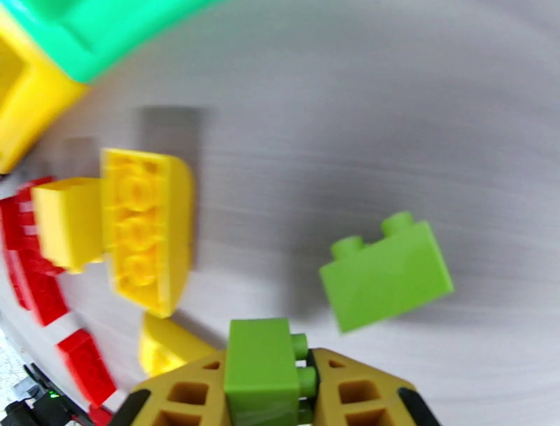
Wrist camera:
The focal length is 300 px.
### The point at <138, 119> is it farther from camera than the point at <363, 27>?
yes

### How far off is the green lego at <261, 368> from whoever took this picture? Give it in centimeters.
6.7 centimeters, roughly.

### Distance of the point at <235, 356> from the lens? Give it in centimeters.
The camera is 7.1 centimeters from the point at <235, 356>.

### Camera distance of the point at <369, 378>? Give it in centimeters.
Depth: 6.7 centimeters.

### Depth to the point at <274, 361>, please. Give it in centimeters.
The camera is 7.0 centimeters from the point at <274, 361>.

